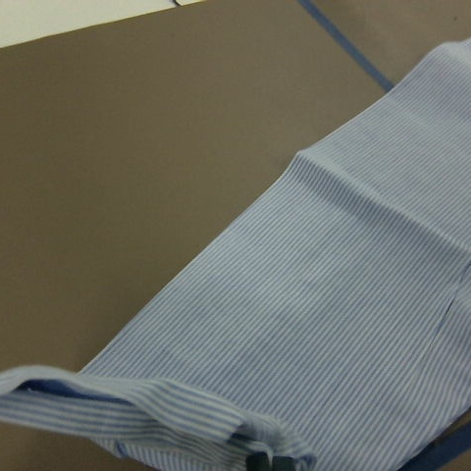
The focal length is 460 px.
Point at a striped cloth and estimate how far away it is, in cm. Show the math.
Pixel: (379, 287)
Opposite edges: (253, 204), (426, 444)
Span in the image = sqrt((426 - 253)^2 + (444 - 204)^2) = 296 px
Real span ≈ 16.6 cm
Depth = focal length * real span / span in the image = 460 * 16.6 / 296 = 25.8 cm
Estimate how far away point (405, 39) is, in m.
0.405
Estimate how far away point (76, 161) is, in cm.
31.4
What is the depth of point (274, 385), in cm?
23.4
